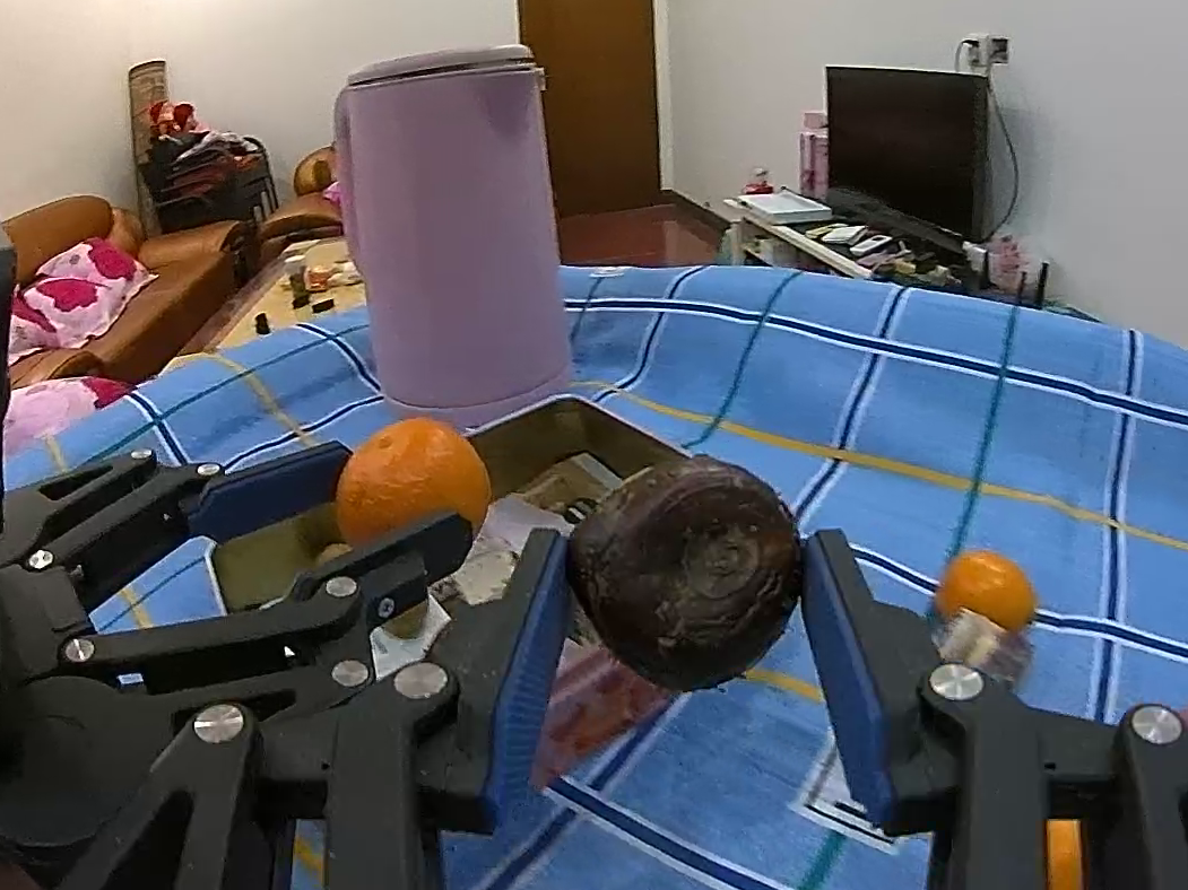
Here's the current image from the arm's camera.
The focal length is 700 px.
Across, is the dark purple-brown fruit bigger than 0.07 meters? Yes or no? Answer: no
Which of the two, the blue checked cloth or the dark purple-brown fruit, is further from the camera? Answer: blue checked cloth
